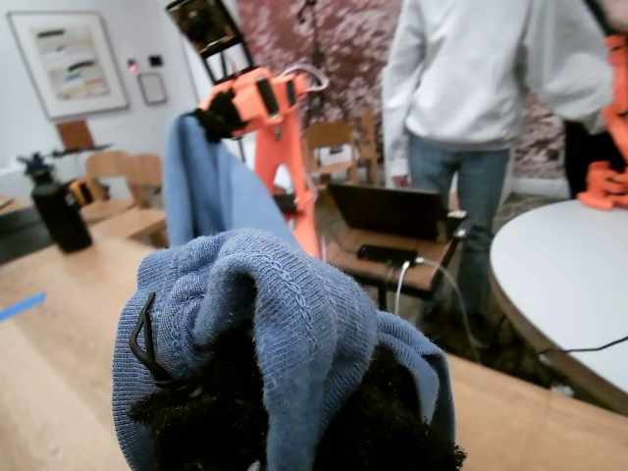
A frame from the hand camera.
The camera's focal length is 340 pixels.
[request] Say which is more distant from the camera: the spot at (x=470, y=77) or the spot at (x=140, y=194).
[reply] the spot at (x=140, y=194)
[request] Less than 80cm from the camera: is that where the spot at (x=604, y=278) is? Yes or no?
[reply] yes
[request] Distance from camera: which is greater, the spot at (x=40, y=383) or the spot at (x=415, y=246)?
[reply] the spot at (x=415, y=246)
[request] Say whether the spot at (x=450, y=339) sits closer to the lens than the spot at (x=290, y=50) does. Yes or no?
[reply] yes
